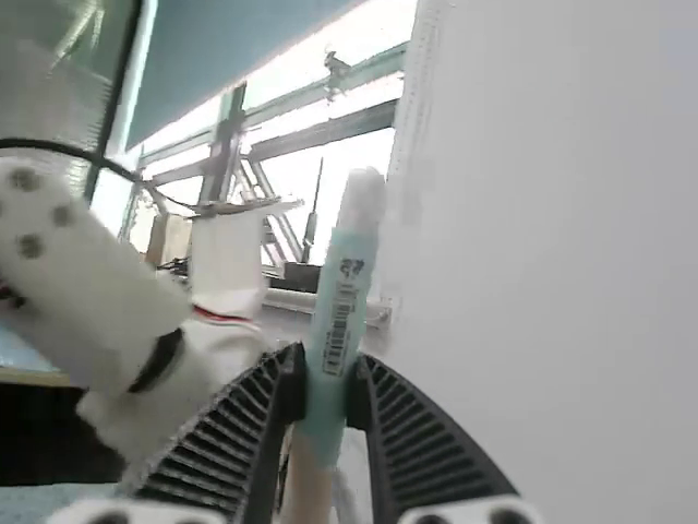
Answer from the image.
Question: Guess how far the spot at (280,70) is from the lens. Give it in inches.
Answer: about 55.2 in

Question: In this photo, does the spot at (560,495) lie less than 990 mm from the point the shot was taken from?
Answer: yes

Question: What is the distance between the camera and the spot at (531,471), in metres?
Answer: about 0.455 m

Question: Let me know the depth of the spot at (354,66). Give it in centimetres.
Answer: about 113.6 cm

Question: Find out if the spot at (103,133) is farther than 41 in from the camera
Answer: yes

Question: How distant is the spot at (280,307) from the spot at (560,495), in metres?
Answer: about 0.491 m

